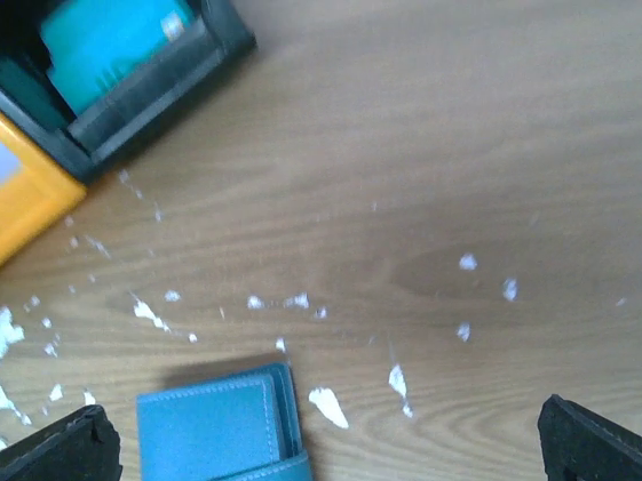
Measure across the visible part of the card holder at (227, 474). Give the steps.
Real size ≈ 7.7 cm
Edges: (142, 477), (307, 454)
Apparent size = √((307 - 142)² + (477 - 454)²) = 167 px
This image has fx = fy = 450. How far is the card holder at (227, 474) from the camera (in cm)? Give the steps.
Depth = focal length · real size / apparent size = 450 · 7.7 / 167 = 20.7 cm
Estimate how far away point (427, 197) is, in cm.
21.3
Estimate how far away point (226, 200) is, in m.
0.244
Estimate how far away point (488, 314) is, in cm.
19.5
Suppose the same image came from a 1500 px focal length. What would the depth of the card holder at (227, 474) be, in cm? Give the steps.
Depth = focal length · real size / apparent size = 1500 · 7.7 / 167 = 69.2 cm
